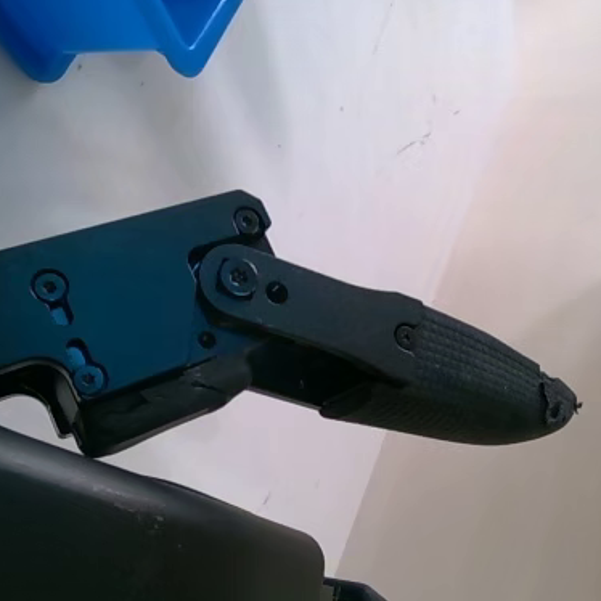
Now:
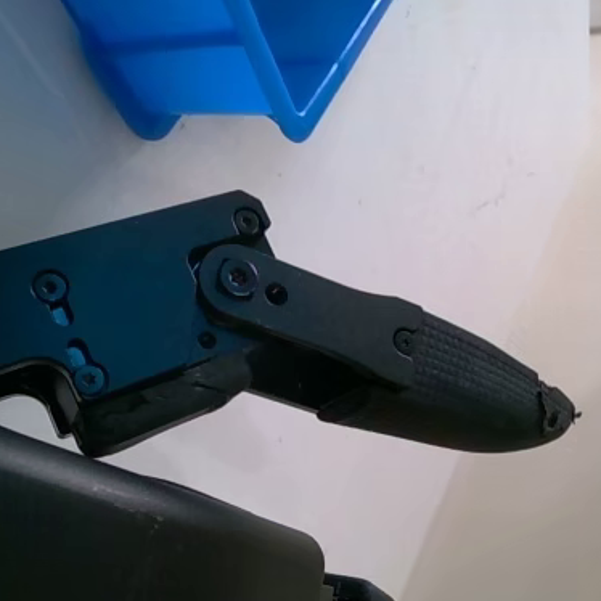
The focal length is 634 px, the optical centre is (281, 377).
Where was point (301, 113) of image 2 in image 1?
[190, 46]
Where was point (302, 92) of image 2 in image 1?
[192, 25]
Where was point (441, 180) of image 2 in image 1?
[365, 122]
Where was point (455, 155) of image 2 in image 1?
[379, 96]
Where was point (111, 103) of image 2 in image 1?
[0, 45]
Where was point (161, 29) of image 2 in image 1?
out of view
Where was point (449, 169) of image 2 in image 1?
[373, 111]
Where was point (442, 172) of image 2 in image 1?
[366, 114]
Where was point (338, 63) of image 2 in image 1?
out of view
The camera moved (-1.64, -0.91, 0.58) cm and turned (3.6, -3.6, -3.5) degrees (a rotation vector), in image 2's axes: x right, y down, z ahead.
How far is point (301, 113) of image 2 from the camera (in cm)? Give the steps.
Same point in image 1: (190, 46)
Lens distortion: small
Without the rotation = (190, 46) rotated by (-3.6, 3.6, 3.5) degrees = (251, 93)
Parallax in x = 251 − 301 = -50 px
Pixels from centre = 251 − 281 = -30 px
Depth = (focal length × move right − pixels from centre × move ahead) ÷ parallax = (634 × (-1.64) − (-30) × 0.58) ÷ (-50) = (-1039.76 − (-17.4)) ÷ (-50) = -1022.36 ÷ (-50) = 20.4 cm
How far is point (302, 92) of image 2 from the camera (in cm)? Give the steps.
Same point in image 1: (192, 25)
Lens distortion: small
Without the rotation = (192, 25) rotated by (-3.6, 3.6, 3.5) degrees = (254, 74)
Parallax in x = 254 − 302 = -48 px
Pixels from centre = 254 − 281 = -27 px
Depth = (focal length × move right − pixels from centre × move ahead) ÷ parallax = (634 × (-1.64) − (-27) × 0.58) ÷ (-48) = (-1039.76 − (-15.66)) ÷ (-48) = -1024.1 ÷ (-48) = 21.3 cm
